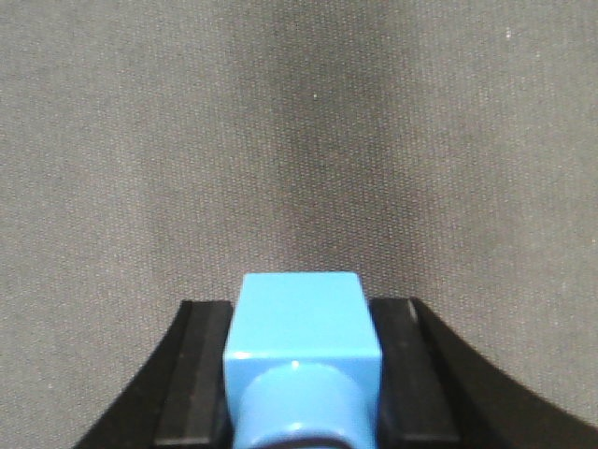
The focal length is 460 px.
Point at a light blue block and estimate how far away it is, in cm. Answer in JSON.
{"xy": [304, 354], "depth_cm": 8.1}
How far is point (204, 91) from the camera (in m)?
0.226
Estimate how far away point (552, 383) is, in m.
0.218
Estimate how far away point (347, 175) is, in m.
0.222
